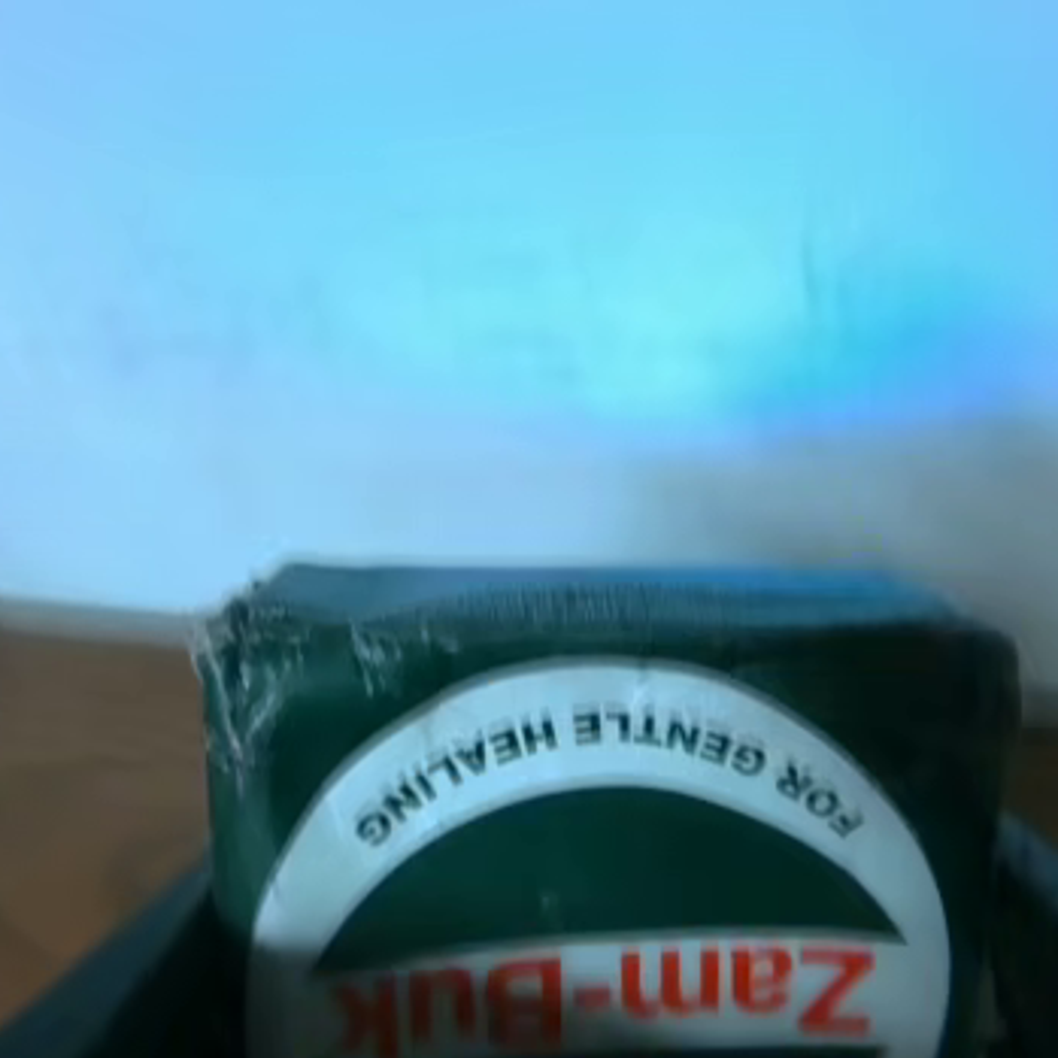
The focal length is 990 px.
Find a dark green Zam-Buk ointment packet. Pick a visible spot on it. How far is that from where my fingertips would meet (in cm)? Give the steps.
Where the fingertips would meet: pixel (573, 902), depth ~ 9.5 cm
Dark green Zam-Buk ointment packet: pixel (601, 789), depth ~ 6.8 cm
Ahead = object depth - fingertip depth = 6.8 - 9.5 = -2.7 cm
Right of the fingertips ~ 0.2 cm
Down from the fingertips ~ -1.8 cm
Straight-line distance = sqrt(ahead**2 + right**2 + down**2) = sqrt((-2.7)**2 + 0.2**2 + (-1.8)**2) = 3.3 cm
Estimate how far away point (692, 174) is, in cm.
19.8
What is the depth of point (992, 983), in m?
0.065
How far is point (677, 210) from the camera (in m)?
0.205
